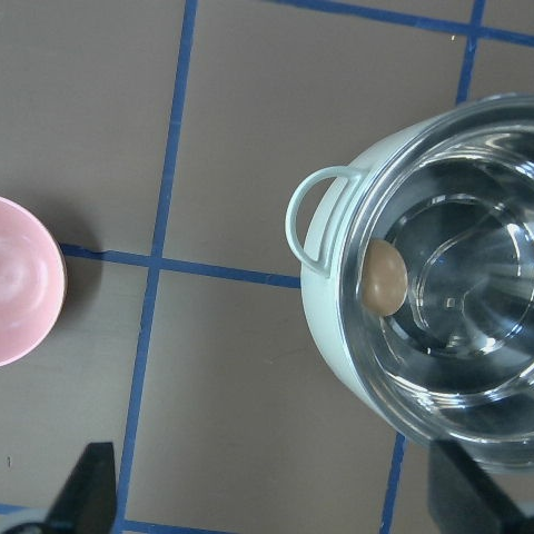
Q1. how much to nudge the hand left or right for the small tan egg at column 385, row 280
A1. 10.3 cm right

Q2. How far must you still advance to be level with the small tan egg at column 385, row 280?
A2. roughly 22.2 cm

